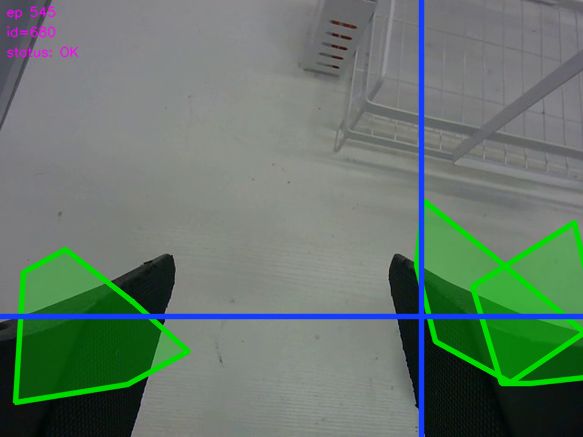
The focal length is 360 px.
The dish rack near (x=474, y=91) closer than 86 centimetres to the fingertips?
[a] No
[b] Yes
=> [b] Yes
